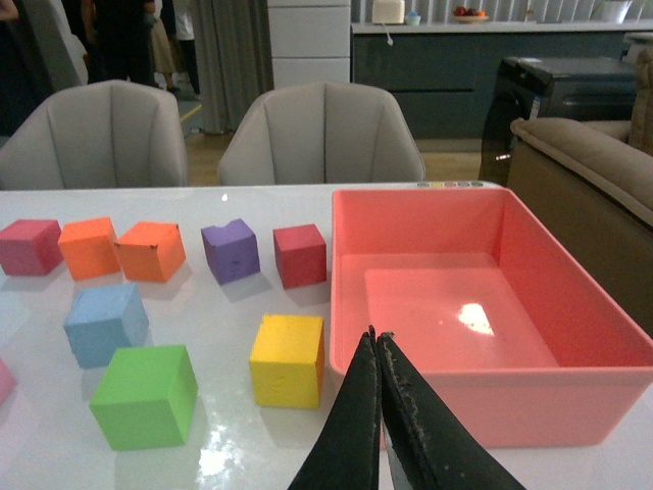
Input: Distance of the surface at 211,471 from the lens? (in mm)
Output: 335
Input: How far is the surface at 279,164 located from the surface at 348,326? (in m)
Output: 0.667
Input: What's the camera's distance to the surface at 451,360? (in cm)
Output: 43.2
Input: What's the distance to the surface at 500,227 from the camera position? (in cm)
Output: 57.4
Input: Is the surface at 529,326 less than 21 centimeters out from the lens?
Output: no
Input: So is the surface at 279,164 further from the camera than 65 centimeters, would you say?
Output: yes
